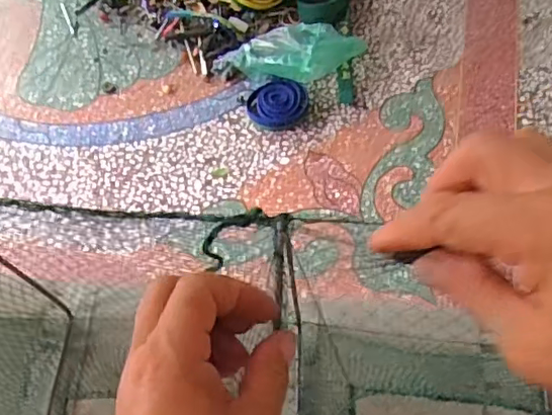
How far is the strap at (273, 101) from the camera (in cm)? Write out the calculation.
Edges: (245, 104), (309, 104)
Physical size ≈ 16.0 cm
Apparent size = 309 − 245 = 64 px
Focal length ≈ 580 px
Depth = focal length × physical size / apparent size = 580 × 16.0 / 64 = 145.0 cm
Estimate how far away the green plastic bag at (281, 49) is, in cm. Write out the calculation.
Edges: (227, 52), (363, 52)
Physical size ≈ 35.1 cm
Apparent size = 363 − 227 = 136 px
Depth = focal length × physical size / apparent size = 580 × 35.1 / 136 = 149.7 cm
